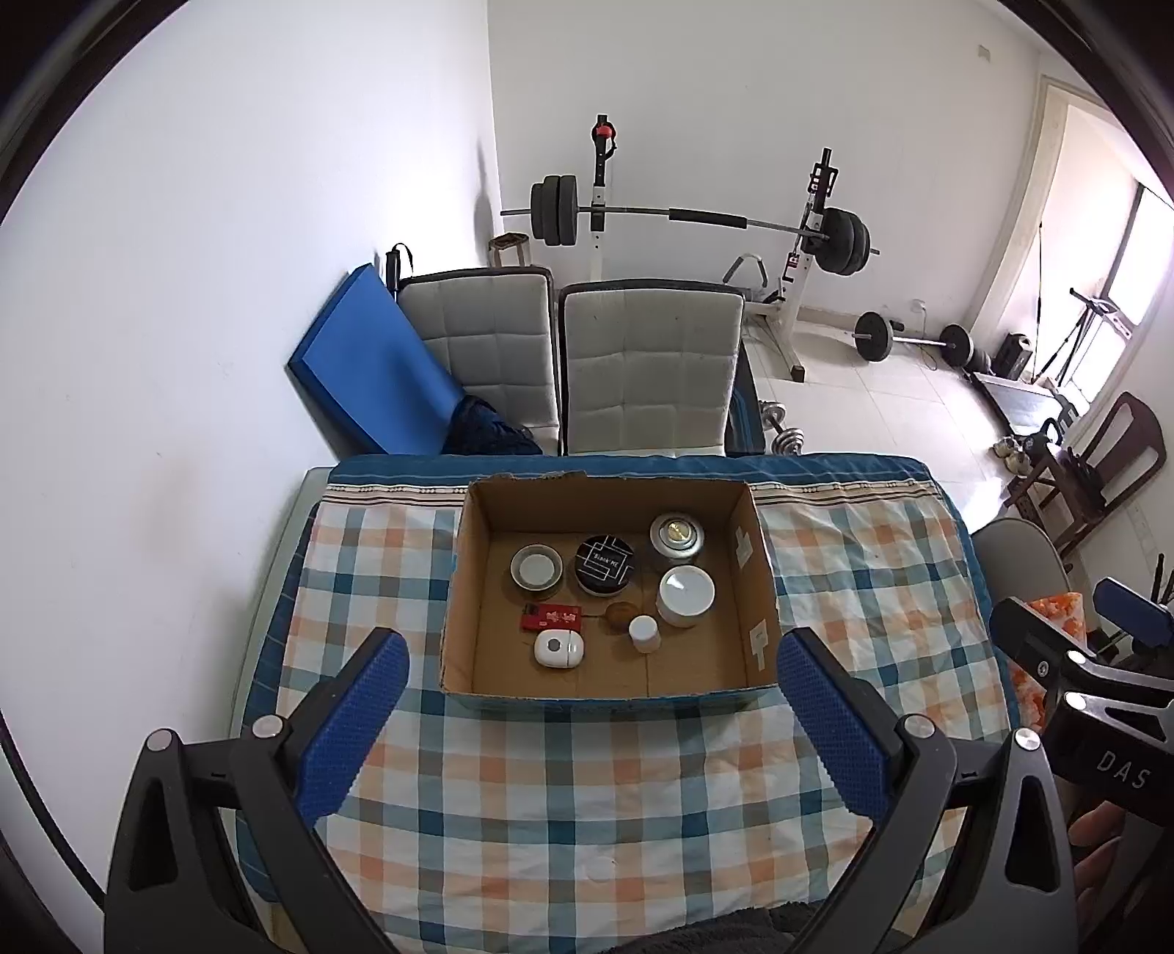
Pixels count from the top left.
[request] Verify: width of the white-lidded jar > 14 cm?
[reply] Nope
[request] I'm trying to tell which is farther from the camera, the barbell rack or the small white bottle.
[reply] The barbell rack is further.
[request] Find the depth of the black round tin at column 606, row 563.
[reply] Its depth is about 54.8 cm.
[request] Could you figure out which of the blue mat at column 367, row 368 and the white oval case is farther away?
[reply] I think the blue mat.
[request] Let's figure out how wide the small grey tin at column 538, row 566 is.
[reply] roughly 6.5 cm
